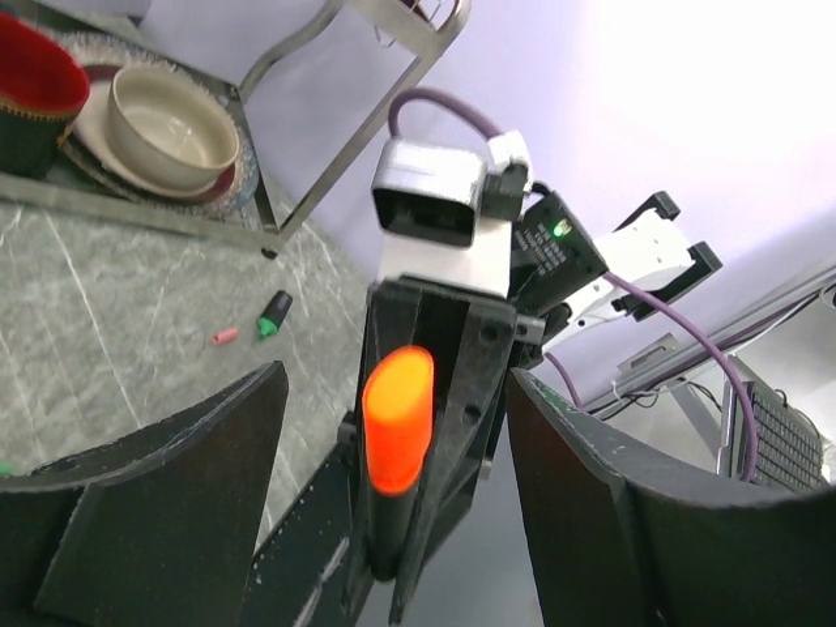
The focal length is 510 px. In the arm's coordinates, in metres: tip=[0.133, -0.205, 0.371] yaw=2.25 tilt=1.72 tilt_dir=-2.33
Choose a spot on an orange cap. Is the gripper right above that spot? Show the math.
Orange cap: at (396, 419)
Where the gripper would land: (396, 377)
Gap right in the image ≈ -0.001 m
Gap up in the image ≈ -0.019 m
Image right, in the arm's axes = (cos(yaw), sin(yaw)) = (cos(2.25), sin(2.25)) = (-0.628, 0.778)
Image up, in the arm's axes = (-sin(yaw), cos(yaw)) = (-0.778, -0.628)
Move = gap right · image right + gap up · image up = -0.001 · (-0.628, 0.778) + (-0.019) · (-0.778, -0.628) = (0.015, 0.011) m
New position = tip + move = (0.133, -0.205) + (0.015, 0.011) = (0.148, -0.194) m
Length of the move = √(0.015² + 0.011²) = 0.019 m
Lined up (within 0.02 m)? 0.019 < 0.02, so yes
